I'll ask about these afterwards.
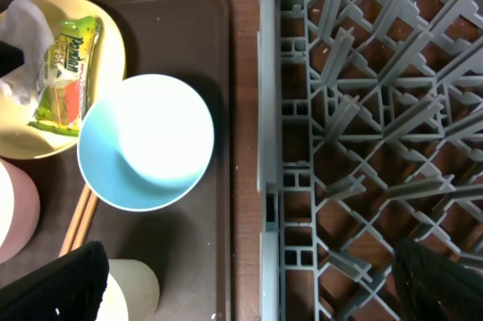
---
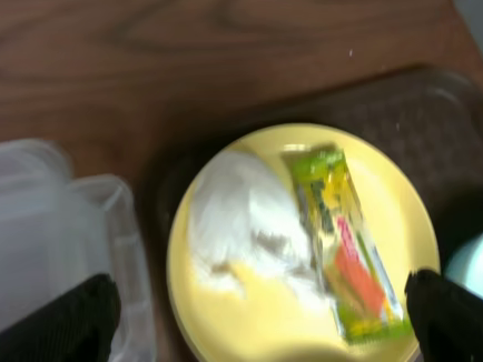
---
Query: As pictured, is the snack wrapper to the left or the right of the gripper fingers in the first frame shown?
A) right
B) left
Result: B
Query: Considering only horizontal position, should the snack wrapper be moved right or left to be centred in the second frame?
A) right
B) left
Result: B
